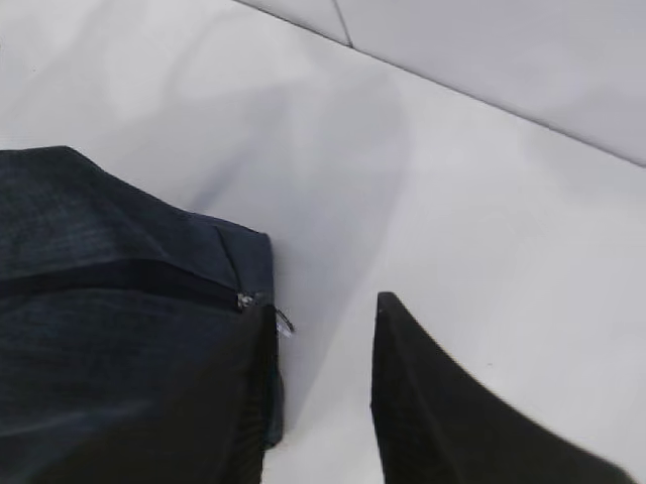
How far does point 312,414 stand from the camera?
28.8cm

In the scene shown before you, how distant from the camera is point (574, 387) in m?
0.26

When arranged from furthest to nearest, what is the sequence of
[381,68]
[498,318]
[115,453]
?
[381,68], [498,318], [115,453]

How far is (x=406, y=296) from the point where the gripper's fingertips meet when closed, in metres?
0.18

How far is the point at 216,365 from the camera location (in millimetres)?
85

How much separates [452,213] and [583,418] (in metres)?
0.13

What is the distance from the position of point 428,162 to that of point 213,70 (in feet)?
0.68

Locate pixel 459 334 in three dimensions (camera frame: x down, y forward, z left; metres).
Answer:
(0.063, 0.281, -0.076)

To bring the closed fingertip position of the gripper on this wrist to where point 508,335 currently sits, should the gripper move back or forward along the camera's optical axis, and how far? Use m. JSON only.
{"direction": "forward", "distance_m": 0.153}

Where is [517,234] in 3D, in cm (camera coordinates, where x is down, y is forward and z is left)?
(0.6, 29.1, -11.2)

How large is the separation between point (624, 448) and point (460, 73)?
230 mm

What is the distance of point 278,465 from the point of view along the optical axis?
0.28m

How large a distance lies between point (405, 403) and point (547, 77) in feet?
0.82

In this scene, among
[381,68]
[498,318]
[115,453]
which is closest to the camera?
[115,453]

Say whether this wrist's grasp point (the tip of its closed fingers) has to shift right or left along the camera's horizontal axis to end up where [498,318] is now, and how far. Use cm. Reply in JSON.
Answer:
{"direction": "right", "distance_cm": 9.8}

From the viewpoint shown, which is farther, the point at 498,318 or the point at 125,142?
the point at 125,142

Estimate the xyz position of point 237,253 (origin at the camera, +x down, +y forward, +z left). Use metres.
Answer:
(0.019, 0.318, 0.056)

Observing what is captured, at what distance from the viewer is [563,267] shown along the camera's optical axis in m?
0.28

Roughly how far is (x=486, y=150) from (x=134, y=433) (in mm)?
289

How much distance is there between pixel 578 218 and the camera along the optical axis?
28.3 centimetres

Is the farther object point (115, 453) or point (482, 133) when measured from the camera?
point (482, 133)

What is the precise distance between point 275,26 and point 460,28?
7.23 inches

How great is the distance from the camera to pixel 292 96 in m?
0.38

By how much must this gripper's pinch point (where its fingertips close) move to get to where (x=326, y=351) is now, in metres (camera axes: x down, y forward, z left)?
(0.052, 0.178, -0.002)

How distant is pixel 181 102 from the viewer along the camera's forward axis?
1.366 feet

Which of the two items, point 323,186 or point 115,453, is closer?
point 115,453

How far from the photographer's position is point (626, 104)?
256mm
